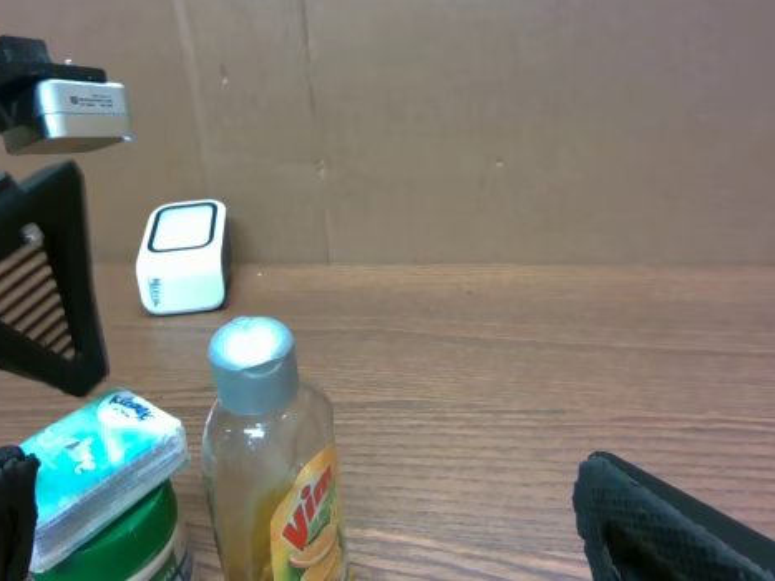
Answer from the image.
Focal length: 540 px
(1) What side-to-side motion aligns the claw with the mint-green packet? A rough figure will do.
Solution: Close to 9 cm left.
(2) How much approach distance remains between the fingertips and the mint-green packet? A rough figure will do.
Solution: Something like 10 cm.
